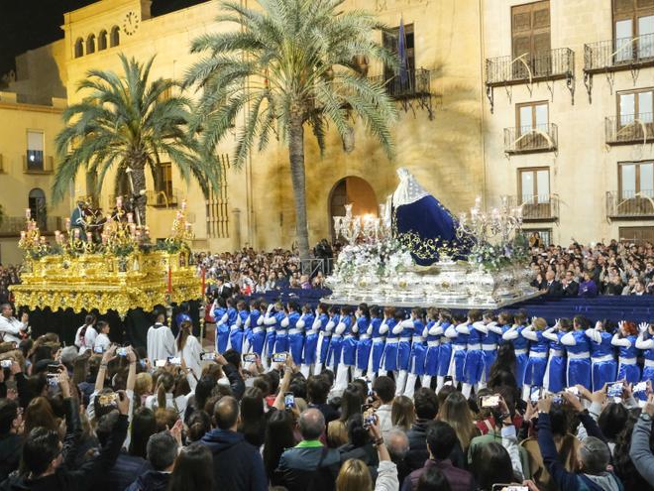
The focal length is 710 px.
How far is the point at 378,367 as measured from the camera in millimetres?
13282

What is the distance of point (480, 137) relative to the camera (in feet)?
94.6

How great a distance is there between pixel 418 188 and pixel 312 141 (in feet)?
56.5

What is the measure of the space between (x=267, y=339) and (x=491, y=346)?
494cm

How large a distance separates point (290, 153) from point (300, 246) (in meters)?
3.33

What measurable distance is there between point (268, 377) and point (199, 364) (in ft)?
19.4

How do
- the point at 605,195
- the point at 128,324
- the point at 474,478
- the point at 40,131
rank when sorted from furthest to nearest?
the point at 40,131, the point at 605,195, the point at 128,324, the point at 474,478

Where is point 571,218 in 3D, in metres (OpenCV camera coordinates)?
(9.34, -1.02, 26.96)

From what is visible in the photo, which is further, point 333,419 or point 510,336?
point 510,336

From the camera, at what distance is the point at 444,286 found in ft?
51.4

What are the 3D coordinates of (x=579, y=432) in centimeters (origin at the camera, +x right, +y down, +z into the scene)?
(227, 169, 635)

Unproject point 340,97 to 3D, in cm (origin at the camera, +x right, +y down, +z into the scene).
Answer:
(45, -494, 2370)

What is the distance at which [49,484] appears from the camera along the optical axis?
4.73 m

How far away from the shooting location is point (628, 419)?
5288 millimetres

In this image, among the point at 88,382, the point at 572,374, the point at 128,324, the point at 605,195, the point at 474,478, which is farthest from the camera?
the point at 605,195

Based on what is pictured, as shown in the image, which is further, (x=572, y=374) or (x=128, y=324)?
(x=128, y=324)

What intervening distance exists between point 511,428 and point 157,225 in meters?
35.0

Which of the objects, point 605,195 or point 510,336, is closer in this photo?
point 510,336

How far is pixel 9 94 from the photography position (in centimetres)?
4141

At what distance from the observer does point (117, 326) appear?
675 inches

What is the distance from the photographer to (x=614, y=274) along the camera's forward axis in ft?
58.2

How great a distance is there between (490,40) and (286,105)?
9.78 m

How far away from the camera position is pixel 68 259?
1782 centimetres
